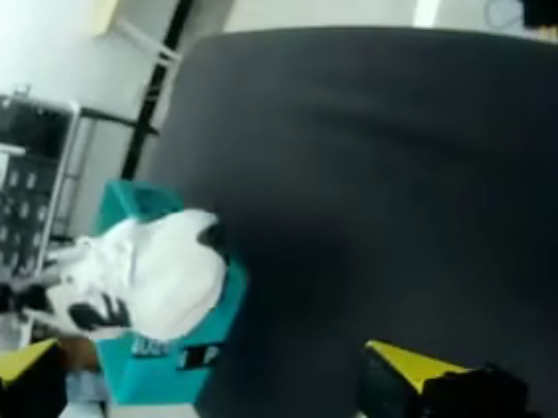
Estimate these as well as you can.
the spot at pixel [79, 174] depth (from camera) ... 3056 mm
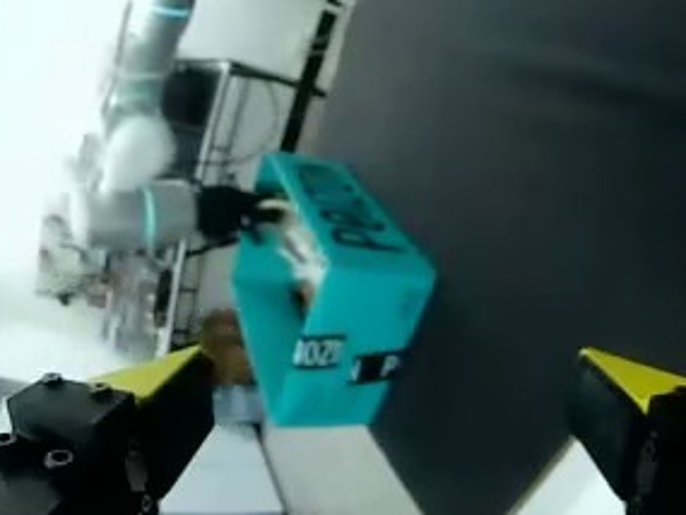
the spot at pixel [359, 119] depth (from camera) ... 924 mm
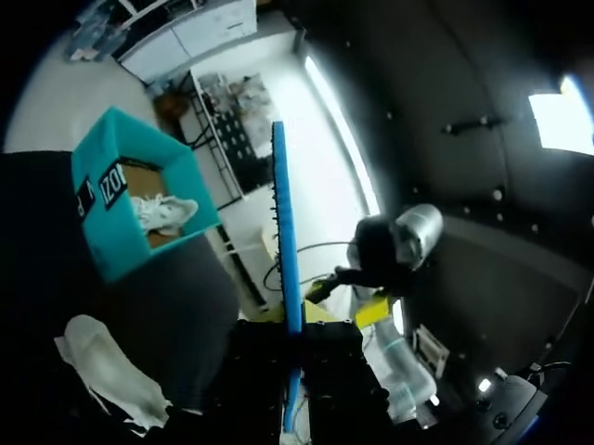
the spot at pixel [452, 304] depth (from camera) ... 2644 mm
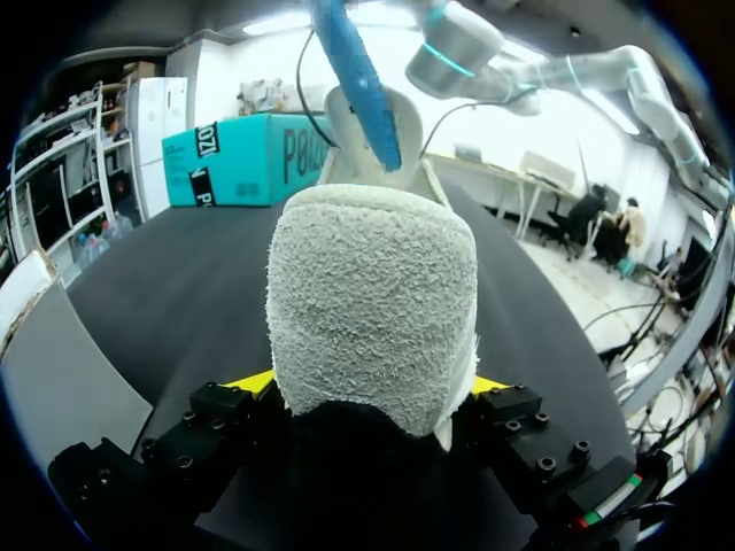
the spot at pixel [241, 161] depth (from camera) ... 317 mm
